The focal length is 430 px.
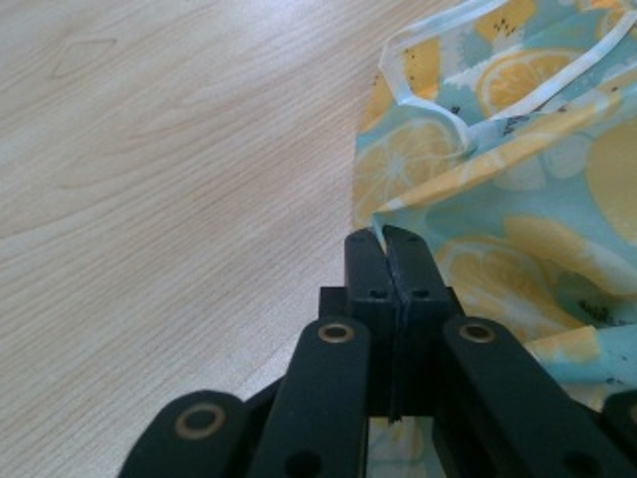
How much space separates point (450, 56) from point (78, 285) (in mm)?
161

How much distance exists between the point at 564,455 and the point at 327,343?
0.04 metres

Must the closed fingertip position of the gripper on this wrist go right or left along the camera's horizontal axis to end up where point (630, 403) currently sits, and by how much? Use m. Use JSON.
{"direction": "right", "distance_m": 0.027}

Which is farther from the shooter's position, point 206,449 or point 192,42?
point 192,42

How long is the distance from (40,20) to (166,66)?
0.07 meters

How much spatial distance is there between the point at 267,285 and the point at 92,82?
0.12 m

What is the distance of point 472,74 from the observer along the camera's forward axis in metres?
0.17

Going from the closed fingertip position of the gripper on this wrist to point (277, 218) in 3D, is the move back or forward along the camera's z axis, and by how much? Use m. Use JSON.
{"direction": "forward", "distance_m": 0.042}

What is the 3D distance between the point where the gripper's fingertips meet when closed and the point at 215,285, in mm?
59

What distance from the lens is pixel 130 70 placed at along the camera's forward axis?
18.6cm

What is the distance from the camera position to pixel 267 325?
0.14 metres

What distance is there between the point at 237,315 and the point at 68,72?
0.437 feet

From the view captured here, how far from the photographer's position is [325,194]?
0.16 meters

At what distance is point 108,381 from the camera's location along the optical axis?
5.33 inches

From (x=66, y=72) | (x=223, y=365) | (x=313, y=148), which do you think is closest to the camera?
(x=223, y=365)

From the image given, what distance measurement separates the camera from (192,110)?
176mm

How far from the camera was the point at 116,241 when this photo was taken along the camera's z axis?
15.4cm

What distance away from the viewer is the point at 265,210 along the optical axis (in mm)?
156

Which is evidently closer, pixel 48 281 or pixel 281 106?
pixel 48 281

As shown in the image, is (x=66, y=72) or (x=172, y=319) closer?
(x=172, y=319)

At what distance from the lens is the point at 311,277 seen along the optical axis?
0.14m

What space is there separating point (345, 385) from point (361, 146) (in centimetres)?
11.7

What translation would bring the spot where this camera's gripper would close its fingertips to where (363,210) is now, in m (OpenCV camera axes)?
(0.001, -0.017, 0.035)

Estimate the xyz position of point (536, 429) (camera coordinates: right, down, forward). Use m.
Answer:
(0.026, 0.023, 0.050)

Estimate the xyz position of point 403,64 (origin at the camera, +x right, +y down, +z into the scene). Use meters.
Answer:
(0.033, -0.068, 0.168)

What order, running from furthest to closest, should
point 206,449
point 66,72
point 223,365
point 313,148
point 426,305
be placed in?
point 66,72
point 313,148
point 223,365
point 426,305
point 206,449

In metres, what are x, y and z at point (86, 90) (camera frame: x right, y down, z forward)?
(-0.096, -0.062, 0.183)
